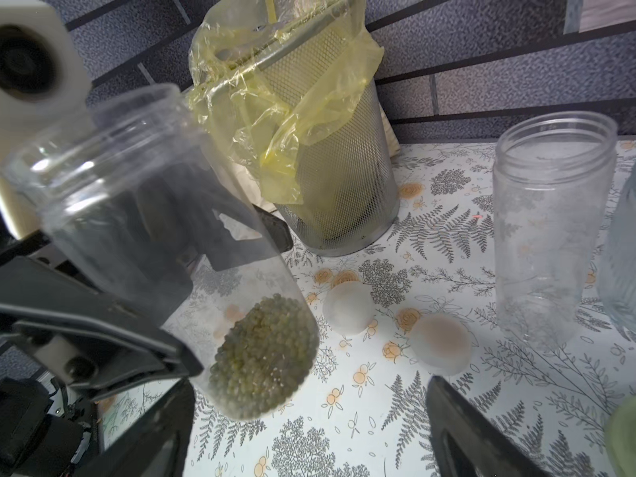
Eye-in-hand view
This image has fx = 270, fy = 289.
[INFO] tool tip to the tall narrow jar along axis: 0.091 m
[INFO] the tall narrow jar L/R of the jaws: right
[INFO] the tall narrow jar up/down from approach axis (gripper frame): up 0.018 m
